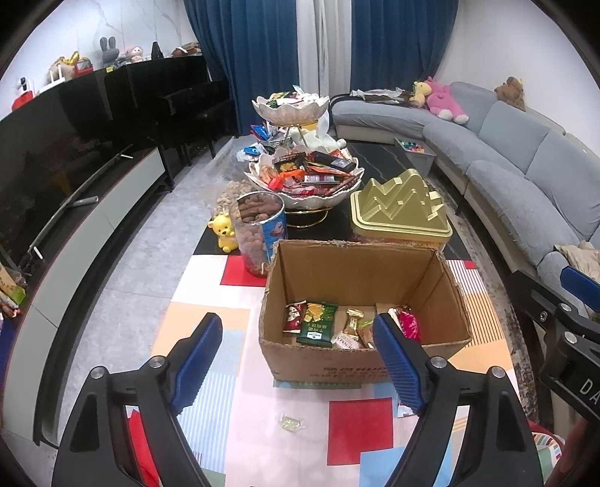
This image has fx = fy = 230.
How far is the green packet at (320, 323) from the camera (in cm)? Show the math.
Physical size ≈ 4.9 cm
Endpoints: (301, 321), (333, 325)
Apparent size = √((333 - 301)² + (325 - 321)²) = 32 px
Depth = focal length · physical size / apparent size = 230 · 4.9 / 32 = 35.2 cm
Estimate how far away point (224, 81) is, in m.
1.892
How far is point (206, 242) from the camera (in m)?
0.537
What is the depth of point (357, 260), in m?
0.318
